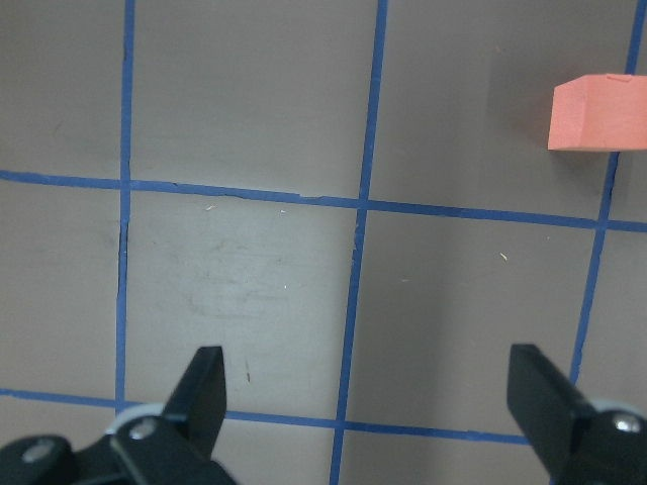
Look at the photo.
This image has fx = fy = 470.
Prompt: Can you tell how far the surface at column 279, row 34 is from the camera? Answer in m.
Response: I'd estimate 0.450m.

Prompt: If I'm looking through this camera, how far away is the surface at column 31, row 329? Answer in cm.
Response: I'd say 50.1cm.

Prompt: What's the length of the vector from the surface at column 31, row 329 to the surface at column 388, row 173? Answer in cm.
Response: Close to 41.0cm.

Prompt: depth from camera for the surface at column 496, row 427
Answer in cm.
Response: 50.8cm or so.

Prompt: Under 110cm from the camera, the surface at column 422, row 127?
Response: yes

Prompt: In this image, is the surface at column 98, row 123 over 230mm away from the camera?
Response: yes

